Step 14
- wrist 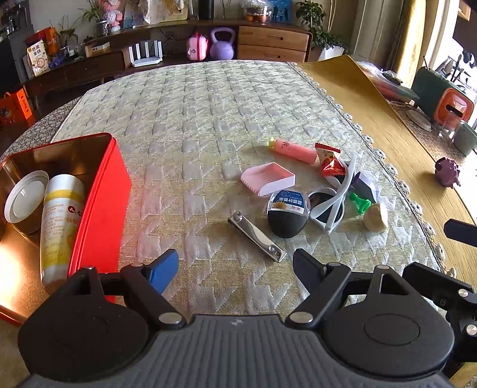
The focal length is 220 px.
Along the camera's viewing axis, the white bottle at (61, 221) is 133 mm out.
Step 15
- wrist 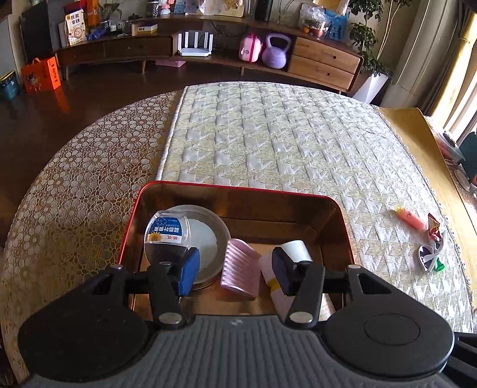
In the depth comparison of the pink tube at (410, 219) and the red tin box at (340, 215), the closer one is the red tin box.
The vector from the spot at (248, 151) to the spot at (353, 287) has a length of 268 mm.
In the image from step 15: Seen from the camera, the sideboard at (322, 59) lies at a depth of 1264 mm.
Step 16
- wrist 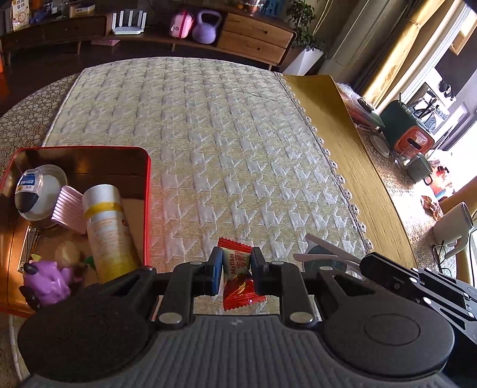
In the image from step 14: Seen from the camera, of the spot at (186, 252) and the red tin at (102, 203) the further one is the spot at (186, 252).
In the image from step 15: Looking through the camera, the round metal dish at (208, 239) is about 195 mm away.
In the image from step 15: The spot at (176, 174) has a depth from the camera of 275 mm.
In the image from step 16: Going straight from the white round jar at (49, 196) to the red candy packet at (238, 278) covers 226 mm.
